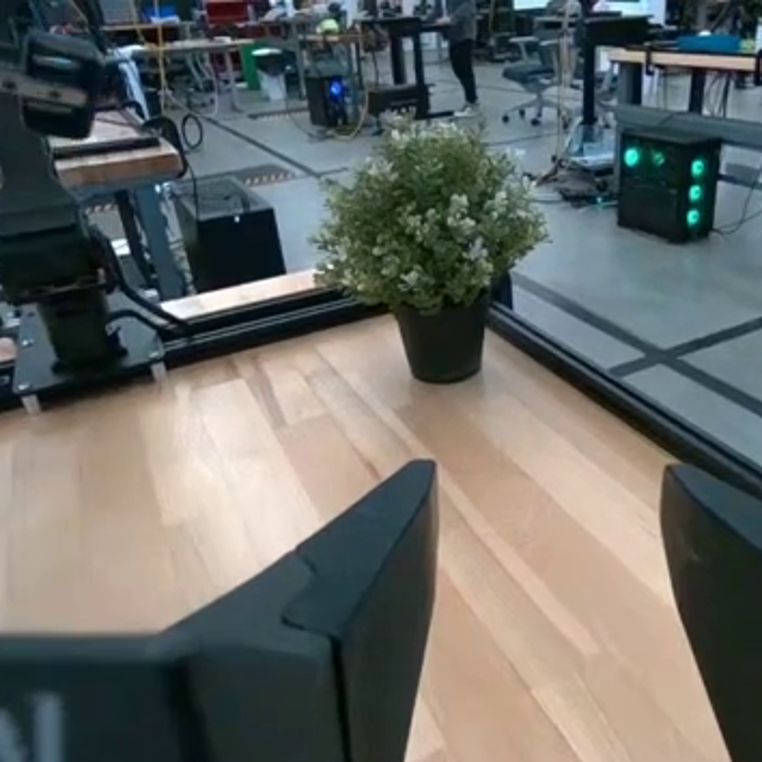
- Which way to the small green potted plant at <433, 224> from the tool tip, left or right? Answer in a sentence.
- In this image, the small green potted plant at <433, 224> sits on the gripper's left.
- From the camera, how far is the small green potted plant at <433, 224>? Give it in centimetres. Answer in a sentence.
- As far as I can tell, the small green potted plant at <433, 224> is 52.3 cm from the camera.
